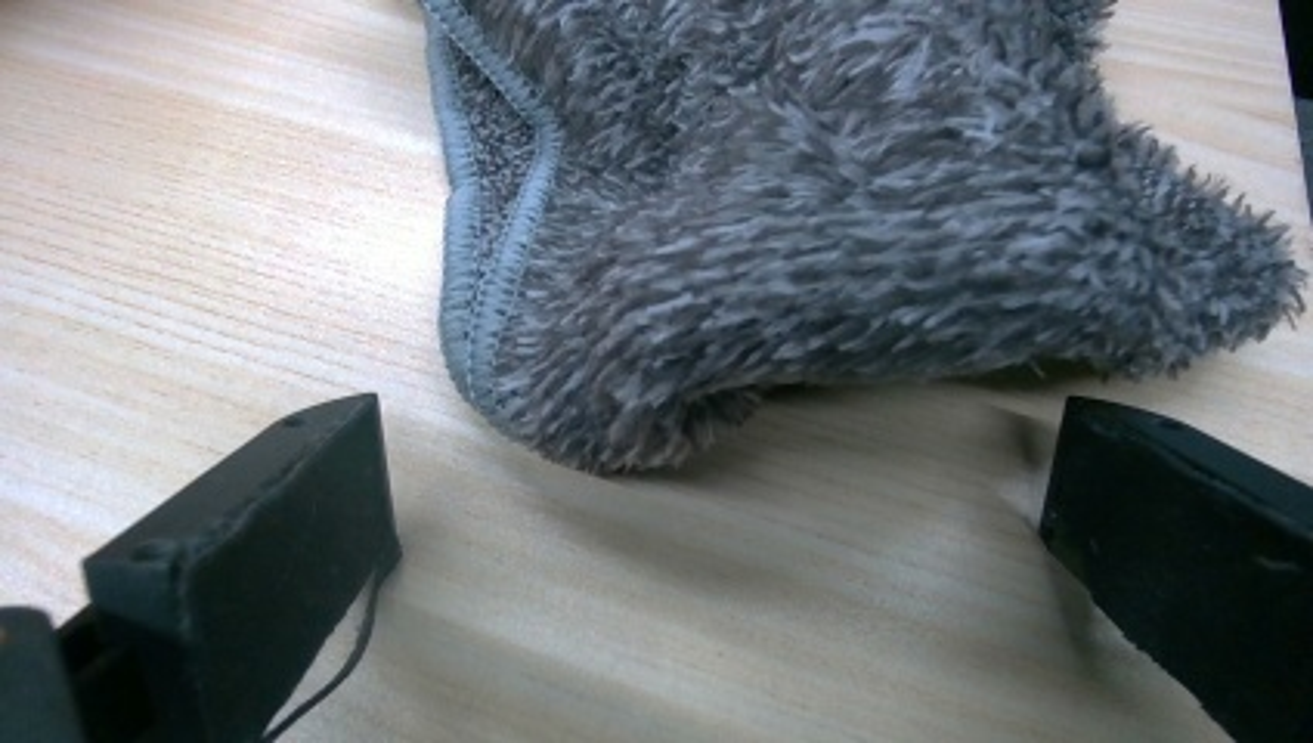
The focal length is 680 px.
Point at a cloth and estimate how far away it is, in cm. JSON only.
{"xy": [868, 218], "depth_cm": 6.7}
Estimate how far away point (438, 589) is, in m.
0.094
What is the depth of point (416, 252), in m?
0.121
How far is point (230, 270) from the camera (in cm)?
11.9
